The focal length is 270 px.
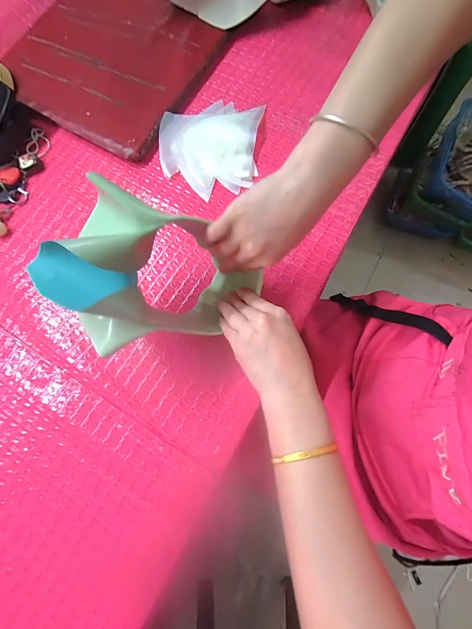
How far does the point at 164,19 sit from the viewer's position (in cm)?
45.6

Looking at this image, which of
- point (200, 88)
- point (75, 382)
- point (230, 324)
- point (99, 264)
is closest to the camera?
point (99, 264)

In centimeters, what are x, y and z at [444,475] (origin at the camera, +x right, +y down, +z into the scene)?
(17.7, 13.7, 23.2)

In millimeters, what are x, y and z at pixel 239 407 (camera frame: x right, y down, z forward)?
(3, 106, 311)

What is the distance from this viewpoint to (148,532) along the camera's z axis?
283 millimetres

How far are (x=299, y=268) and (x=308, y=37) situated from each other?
1.338 feet

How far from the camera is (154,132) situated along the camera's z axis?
15.92 inches

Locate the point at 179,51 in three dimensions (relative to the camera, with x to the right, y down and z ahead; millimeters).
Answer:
(-91, -420, 437)

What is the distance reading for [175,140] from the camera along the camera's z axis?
1.342 ft

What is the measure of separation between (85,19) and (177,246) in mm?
446

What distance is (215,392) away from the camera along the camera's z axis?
31.6 cm

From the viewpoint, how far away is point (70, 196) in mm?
402

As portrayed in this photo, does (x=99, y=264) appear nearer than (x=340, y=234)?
Yes

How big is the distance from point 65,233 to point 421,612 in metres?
1.45

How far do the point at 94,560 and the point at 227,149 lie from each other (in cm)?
52.1

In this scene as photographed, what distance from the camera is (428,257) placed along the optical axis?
3.768 feet

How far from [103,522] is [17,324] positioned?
26.0 cm

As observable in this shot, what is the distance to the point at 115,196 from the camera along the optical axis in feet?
0.70

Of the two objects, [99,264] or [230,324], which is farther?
[230,324]

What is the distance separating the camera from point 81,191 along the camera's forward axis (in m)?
0.40

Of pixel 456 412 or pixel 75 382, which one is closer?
pixel 456 412

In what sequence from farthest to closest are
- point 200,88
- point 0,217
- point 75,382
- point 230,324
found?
point 200,88 > point 0,217 > point 75,382 > point 230,324

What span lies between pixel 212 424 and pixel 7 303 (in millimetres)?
315
